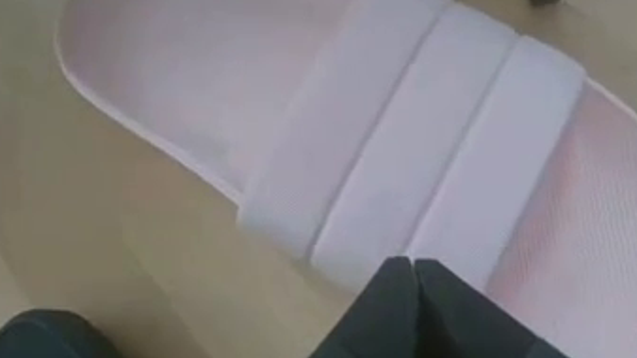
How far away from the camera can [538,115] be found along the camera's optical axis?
16.7 centimetres

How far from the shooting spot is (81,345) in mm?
213

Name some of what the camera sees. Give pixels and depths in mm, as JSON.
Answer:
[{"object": "pale pink wide-strap slide", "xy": [402, 162], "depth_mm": 169}]

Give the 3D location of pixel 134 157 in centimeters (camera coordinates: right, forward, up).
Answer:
(-7.6, 26.4, 0.9)

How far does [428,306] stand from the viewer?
0.086 m

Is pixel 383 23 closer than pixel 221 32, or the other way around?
pixel 383 23

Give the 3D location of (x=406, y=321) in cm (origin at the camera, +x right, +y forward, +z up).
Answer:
(1.1, 7.8, -1.8)

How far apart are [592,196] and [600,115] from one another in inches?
0.96

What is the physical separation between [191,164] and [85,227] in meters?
0.065

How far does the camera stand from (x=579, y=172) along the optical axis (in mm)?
173

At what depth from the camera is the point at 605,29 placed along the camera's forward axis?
21.2cm

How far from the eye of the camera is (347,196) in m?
0.170

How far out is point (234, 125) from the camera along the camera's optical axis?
0.223 meters

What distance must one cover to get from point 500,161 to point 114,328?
16.2 cm

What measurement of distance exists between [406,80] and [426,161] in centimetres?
2.5

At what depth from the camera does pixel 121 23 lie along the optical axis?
0.249 metres

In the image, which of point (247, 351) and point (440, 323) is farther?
point (247, 351)

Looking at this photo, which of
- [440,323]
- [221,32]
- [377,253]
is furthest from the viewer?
[221,32]
